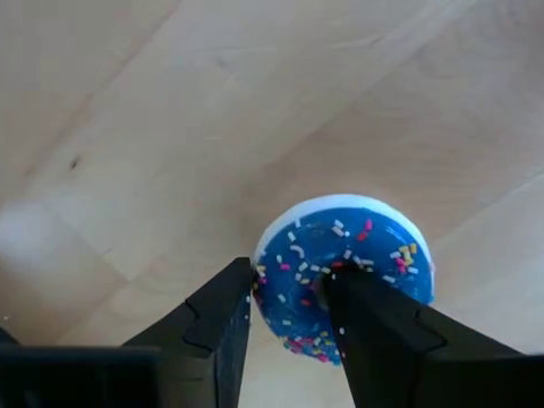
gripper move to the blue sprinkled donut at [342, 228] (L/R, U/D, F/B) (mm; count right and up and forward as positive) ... [+13, +22, -18]
